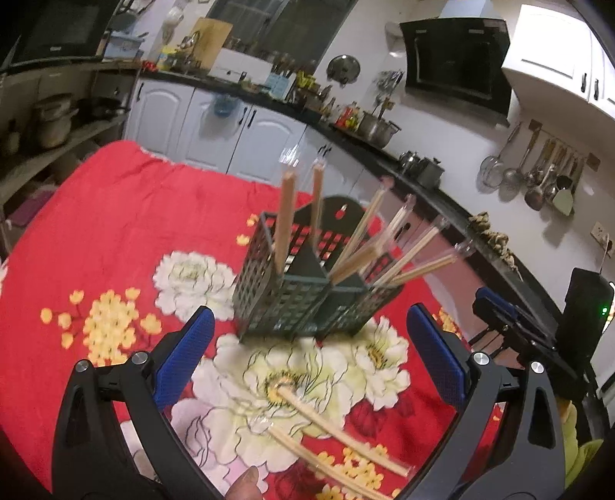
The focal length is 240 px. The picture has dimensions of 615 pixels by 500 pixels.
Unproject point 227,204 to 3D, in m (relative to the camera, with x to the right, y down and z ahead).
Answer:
(-0.150, -0.076, 0.428)

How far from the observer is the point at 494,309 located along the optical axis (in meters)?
0.153

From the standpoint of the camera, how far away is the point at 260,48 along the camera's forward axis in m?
1.510

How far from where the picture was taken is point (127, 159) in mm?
372

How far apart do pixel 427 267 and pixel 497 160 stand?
1.061 metres

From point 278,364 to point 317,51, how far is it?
2.362 m

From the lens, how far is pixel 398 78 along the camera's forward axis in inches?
60.29

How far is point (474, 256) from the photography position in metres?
0.455

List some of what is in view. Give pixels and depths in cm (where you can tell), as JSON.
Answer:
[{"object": "cloth", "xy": [364, 420], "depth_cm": 21.2}, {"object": "utensil holder", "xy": [303, 292], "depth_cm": 21.8}, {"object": "bench", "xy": [96, 230]}]

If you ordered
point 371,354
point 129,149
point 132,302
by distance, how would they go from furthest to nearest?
point 129,149 → point 371,354 → point 132,302

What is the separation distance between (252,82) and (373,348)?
2.001 m

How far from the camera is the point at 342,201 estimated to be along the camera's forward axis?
0.254 m

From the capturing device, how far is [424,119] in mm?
1303

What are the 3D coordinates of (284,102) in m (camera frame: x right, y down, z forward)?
(-0.189, -1.197, 1.727)

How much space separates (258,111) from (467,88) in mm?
1317

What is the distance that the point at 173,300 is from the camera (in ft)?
0.756

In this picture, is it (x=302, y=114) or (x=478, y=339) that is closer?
(x=478, y=339)

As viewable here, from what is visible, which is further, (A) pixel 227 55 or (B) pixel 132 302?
(A) pixel 227 55
